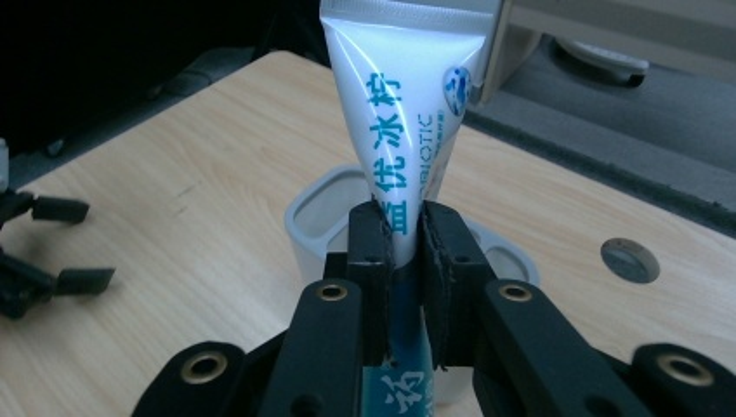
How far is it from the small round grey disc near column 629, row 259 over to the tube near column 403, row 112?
Approx. 14.7 inches.
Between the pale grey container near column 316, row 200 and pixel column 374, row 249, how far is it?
Approx. 7.3 inches.
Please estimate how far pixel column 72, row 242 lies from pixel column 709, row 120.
Approx. 78.9 inches.
